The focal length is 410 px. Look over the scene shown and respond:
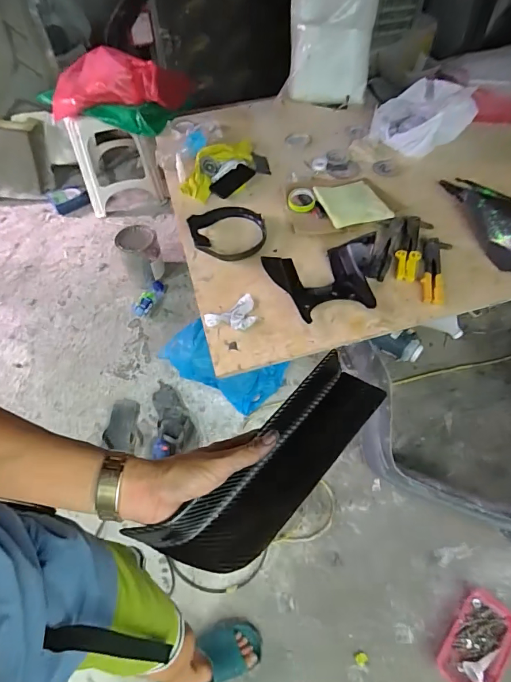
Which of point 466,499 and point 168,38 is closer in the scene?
point 466,499

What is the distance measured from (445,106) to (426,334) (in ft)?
2.549

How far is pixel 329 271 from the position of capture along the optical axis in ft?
4.013

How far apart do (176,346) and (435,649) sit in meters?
1.082

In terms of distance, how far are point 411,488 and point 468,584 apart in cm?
26.9

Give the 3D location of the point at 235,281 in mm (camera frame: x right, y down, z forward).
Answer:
(-58, -174, 1207)

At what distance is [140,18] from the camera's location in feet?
6.011

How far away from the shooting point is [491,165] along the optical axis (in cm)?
136.3

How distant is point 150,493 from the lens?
354mm

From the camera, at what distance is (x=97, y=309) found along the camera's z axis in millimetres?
1631

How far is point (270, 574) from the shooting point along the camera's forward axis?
1.133 m

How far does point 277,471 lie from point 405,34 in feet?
6.374

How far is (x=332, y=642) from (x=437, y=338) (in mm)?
1028

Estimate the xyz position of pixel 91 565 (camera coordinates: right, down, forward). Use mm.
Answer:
(-191, 261, 482)

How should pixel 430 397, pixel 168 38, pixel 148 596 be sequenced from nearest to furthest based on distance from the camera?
pixel 148 596 → pixel 430 397 → pixel 168 38

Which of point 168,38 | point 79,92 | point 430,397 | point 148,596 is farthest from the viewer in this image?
point 168,38

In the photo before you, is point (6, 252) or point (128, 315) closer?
point (128, 315)

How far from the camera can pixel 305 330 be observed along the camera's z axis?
1.117 meters

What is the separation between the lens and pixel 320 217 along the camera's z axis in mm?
1300

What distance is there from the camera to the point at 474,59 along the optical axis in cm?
151.6

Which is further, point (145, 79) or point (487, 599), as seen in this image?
point (145, 79)

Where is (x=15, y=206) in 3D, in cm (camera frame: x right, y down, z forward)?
(-113.9, -63.9, 196.5)

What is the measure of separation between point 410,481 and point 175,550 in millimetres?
944
